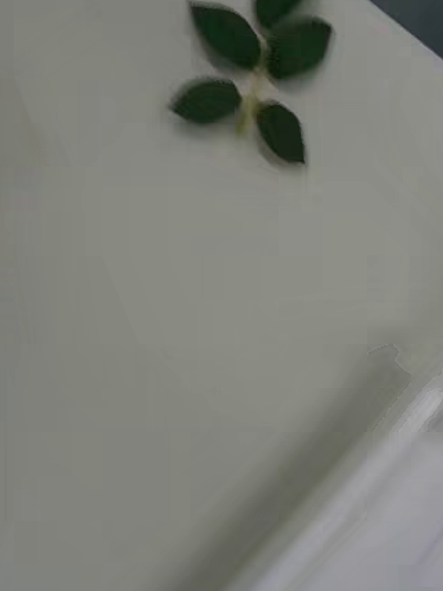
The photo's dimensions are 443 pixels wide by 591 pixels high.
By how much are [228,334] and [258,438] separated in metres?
0.064

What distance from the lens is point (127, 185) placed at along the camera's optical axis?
0.339 m

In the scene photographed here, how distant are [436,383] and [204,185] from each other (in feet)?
0.590

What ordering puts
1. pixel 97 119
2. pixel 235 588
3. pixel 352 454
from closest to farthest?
1. pixel 235 588
2. pixel 352 454
3. pixel 97 119

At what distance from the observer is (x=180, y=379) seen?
1.036 ft

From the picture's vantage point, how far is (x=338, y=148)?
354mm

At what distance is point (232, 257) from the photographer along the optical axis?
0.334m

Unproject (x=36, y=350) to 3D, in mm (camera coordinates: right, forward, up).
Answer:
(-105, 314, -32)

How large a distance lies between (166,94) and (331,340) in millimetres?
185

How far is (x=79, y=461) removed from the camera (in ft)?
0.991

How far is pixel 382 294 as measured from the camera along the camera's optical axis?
335 millimetres

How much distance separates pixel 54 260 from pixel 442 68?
0.284 m

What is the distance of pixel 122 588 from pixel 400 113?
33.9 centimetres

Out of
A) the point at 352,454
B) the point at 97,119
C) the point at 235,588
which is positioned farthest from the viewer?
the point at 97,119

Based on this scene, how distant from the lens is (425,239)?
1.130 ft

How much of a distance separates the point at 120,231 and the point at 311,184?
0.122 metres

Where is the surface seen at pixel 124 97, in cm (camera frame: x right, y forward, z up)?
(-5.9, 35.2, 12.2)

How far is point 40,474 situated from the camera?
0.299 metres

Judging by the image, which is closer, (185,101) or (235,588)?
(235,588)

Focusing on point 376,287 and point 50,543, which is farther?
point 376,287

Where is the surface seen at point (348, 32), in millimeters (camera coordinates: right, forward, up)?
(85, 372, 174)

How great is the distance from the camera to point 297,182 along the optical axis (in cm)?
34.7

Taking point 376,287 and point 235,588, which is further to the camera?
point 376,287
